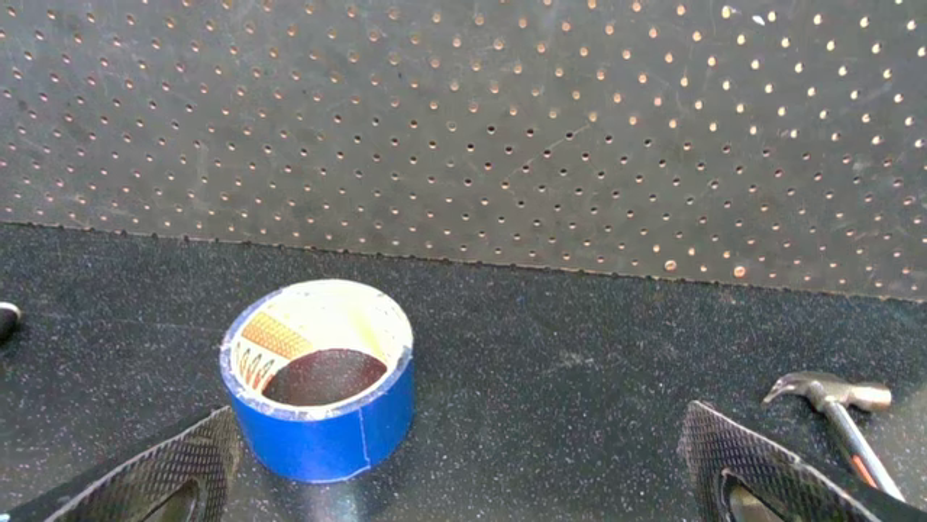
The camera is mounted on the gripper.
Question: Swinging the camera to the right, is the blue tape roll at column 316, row 444 lost from view earlier or later than the middle of the current shot?
Answer: earlier

Question: Relative to the gripper, which way, right or left in the camera view, is the hammer at column 832, row 393's sideways misalignment?
Answer: right

Question: If the robot clears objects from right to left in the image, which does it pick first, the hammer at column 832, row 393 or the blue tape roll at column 316, row 444?
Answer: the hammer

